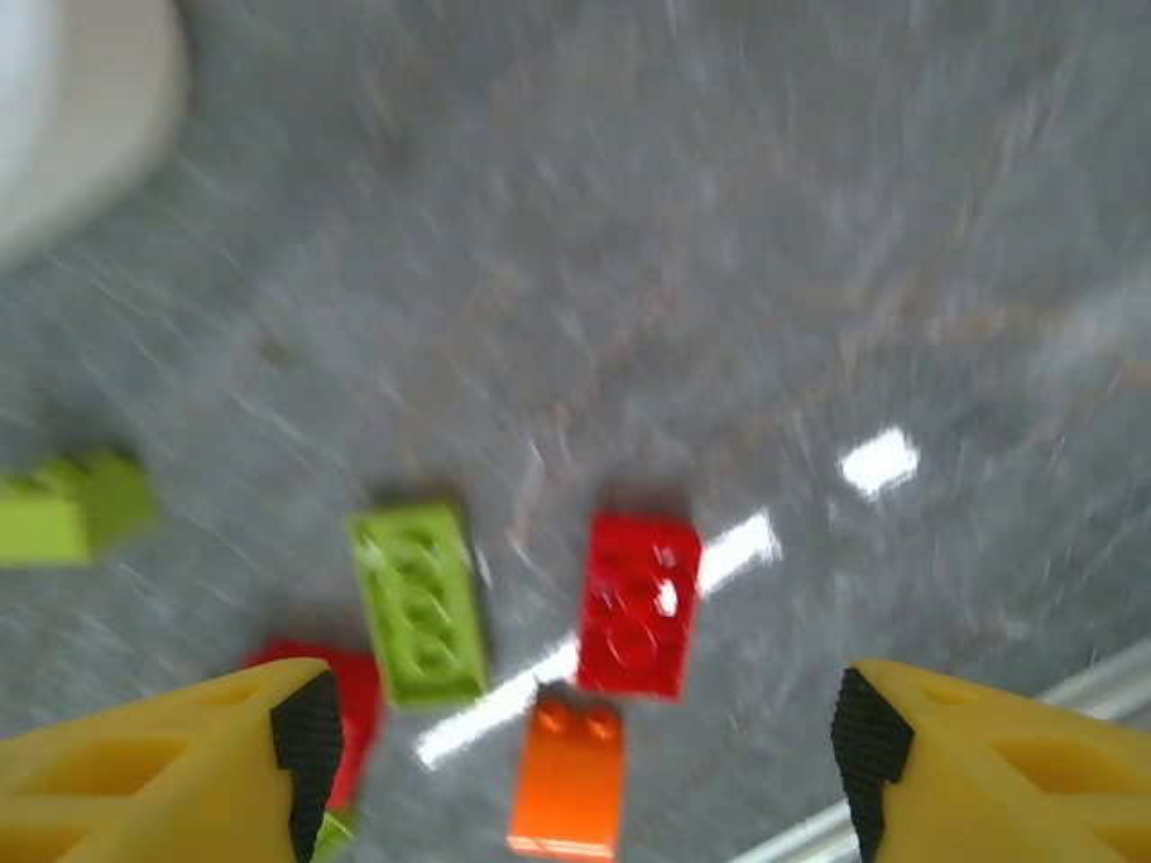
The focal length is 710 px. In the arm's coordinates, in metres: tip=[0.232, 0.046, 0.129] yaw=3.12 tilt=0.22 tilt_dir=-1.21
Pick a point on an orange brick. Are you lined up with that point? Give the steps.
Orange brick: pixel (567, 775)
Spot straight below the gripper: (618, 444)
Offset right in the picture ~ -0.014 m
Offset up in the picture ~ -0.098 m
Picture right, in the arm's axes = (cos(yaw), sin(yaw)) = (cos(3.12), sin(3.12)) = (-1.000, 0.022)
Picture up, in the arm's axes = (-sin(yaw), cos(yaw)) = (-0.022, -1.000)
Move = offset right * picture right + offset up * picture up = -0.014 * (-1.000, 0.022) + (-0.098) * (-0.022, -1.000) = (0.016, 0.098) m
Target = tip + move = (0.232, 0.046) + (0.016, 0.098) = (0.248, 0.144) m
Length of the move = sqrt(0.016**2 + 0.098**2) = 0.099 m
Lined up (within 0.02 m)? 0.099 >= 0.02, so no
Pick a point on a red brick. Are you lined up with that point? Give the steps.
Red brick: pixel (639, 603)
Spot straight below the gripper: (618, 444)
Offset right in the picture ~ 0.007 m
Offset up in the picture ~ -0.042 m
Picture right, in the arm's axes = (cos(yaw), sin(yaw)) = (cos(3.12), sin(3.12)) = (-1.000, 0.022)
Picture up, in the arm's axes = (-sin(yaw), cos(yaw)) = (-0.022, -1.000)
Move = offset right * picture right + offset up * picture up = 0.007 * (-1.000, 0.022) + (-0.042) * (-0.022, -1.000) = (-0.006, 0.042) m
Target = tip + move = (0.232, 0.046) + (-0.006, 0.042) = (0.226, 0.088) m
Length of the move = sqrt((-0.006)**2 + 0.042**2) = 0.042 m
Lined up (within 0.02 m)? 0.042 >= 0.02, so no
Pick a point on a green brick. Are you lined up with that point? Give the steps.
Green brick: pixel (418, 603)
Spot straight below the gripper: (618, 444)
Offset right in the picture ~ -0.060 m
Offset up in the picture ~ -0.048 m
Picture right, in the arm's axes = (cos(yaw), sin(yaw)) = (cos(3.12), sin(3.12)) = (-1.000, 0.022)
Picture up, in the arm's axes = (-sin(yaw), cos(yaw)) = (-0.022, -1.000)
Move = offset right * picture right + offset up * picture up = -0.060 * (-1.000, 0.022) + (-0.048) * (-0.022, -1.000) = (0.061, 0.047) m
Target = tip + move = (0.232, 0.046) + (0.061, 0.047) = (0.293, 0.093) m
Length of the move = sqrt(0.061**2 + 0.047**2) = 0.077 m
Lined up (within 0.02 m)? 0.077 >= 0.02, so no
